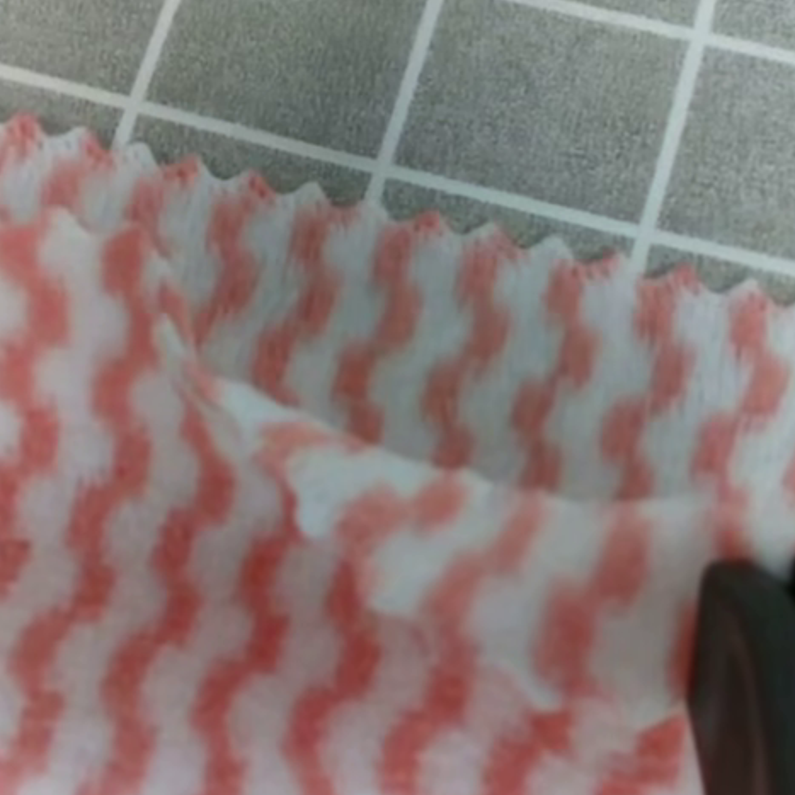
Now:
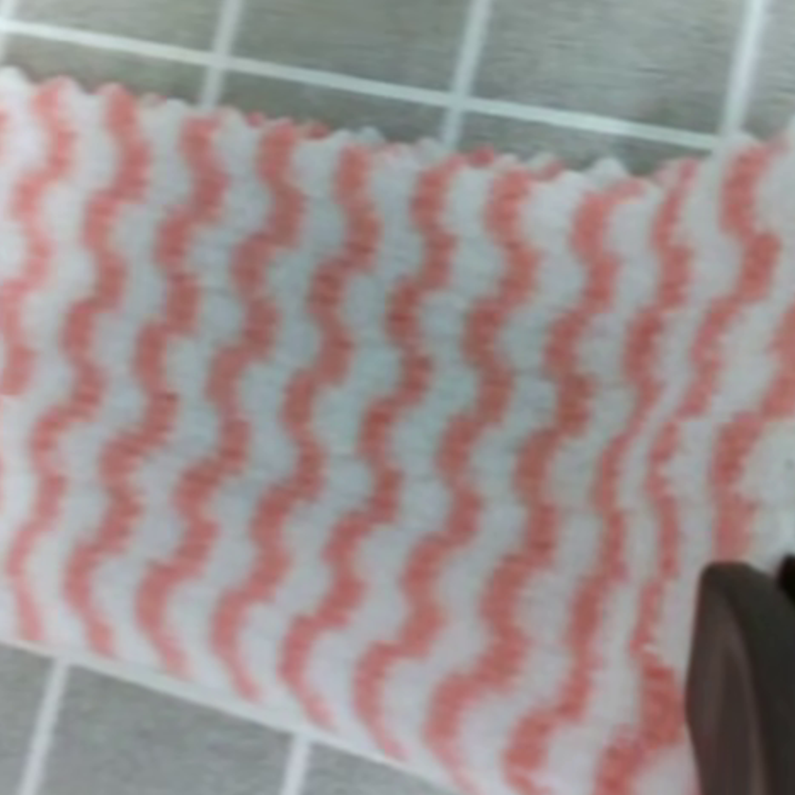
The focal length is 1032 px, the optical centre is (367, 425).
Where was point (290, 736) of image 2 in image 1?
out of view
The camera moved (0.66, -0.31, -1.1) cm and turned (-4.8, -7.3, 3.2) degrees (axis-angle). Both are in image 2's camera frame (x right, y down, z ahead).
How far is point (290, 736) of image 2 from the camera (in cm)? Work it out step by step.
Match in image 1: out of view, so can't triangulate
Depth ~ 17.3 cm
